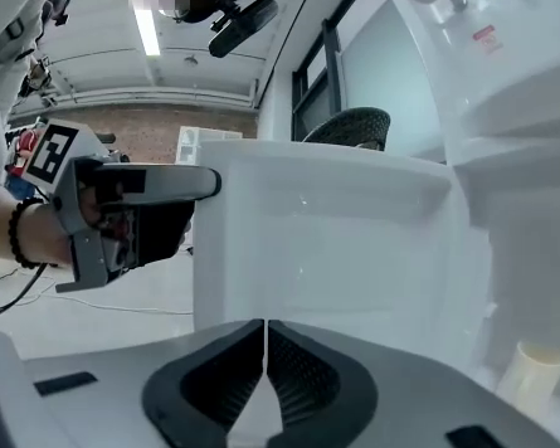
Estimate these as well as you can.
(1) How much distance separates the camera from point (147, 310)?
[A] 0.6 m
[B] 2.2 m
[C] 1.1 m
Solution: [A]
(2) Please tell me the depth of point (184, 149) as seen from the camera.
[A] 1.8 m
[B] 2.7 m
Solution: [B]
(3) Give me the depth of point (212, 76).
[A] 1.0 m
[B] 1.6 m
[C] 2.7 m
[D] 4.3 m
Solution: [C]
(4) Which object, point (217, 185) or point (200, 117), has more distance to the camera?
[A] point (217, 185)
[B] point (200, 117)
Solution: [B]
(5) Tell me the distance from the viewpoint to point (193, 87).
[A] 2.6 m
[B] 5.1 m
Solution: [A]
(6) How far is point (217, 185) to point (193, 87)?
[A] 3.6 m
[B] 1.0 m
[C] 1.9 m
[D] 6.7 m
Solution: [A]
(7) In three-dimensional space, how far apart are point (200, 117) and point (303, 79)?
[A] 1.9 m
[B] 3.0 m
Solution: [A]
